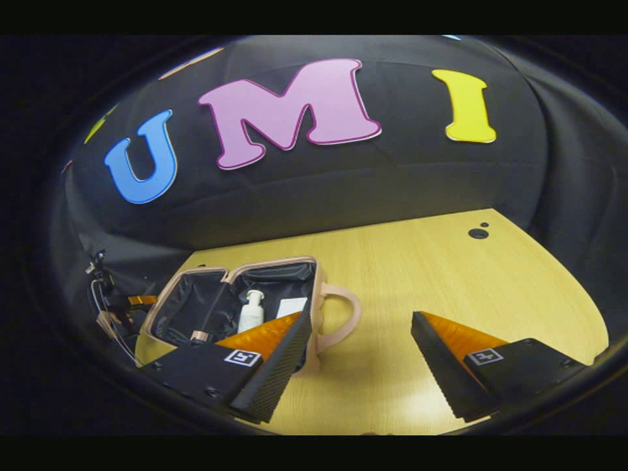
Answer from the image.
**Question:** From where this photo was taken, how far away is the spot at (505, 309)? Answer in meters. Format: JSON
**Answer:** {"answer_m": 0.188}

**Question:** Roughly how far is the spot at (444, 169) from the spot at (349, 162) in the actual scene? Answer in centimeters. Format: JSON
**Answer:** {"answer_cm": 23.7}

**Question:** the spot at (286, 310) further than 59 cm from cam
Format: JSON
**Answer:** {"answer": false}

